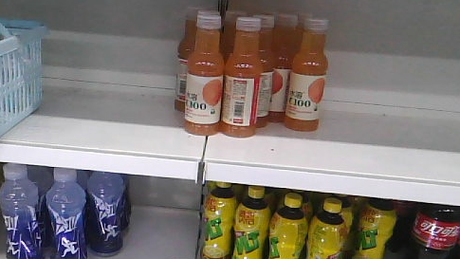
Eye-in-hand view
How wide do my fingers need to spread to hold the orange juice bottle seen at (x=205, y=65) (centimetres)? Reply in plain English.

My estimate is 5.8 centimeters.

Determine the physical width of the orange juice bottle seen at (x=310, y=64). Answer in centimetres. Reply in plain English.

About 5.6 centimeters across.

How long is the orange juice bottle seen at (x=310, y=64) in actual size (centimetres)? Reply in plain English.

Best guess, 19.3 centimeters.

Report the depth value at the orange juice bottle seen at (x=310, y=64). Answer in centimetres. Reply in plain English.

Roughly 82.5 centimeters from the viewpoint.

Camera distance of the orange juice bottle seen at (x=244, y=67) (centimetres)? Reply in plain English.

Close to 77.2 centimeters.

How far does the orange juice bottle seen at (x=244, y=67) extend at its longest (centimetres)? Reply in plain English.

Around 19.3 centimeters long.

